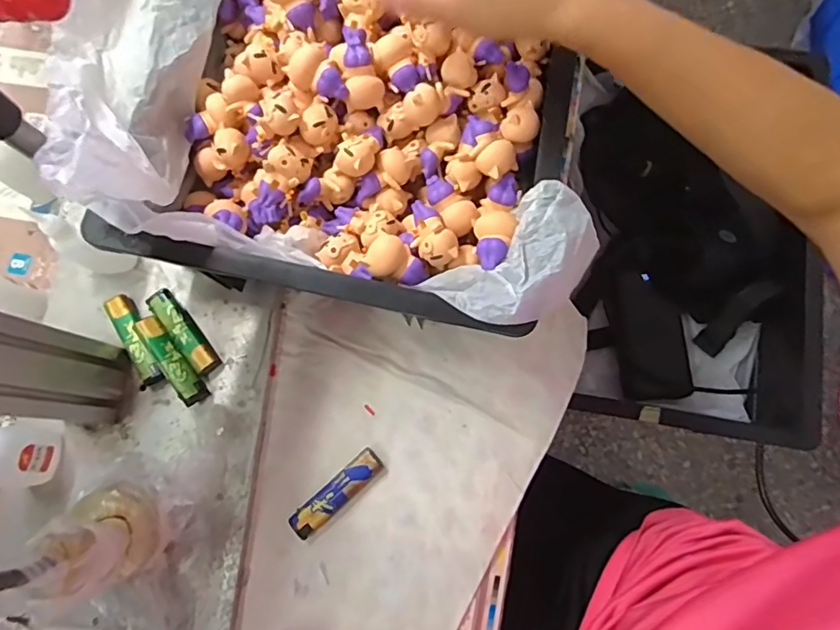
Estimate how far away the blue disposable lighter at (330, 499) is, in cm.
41.9
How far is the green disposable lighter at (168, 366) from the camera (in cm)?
44.1
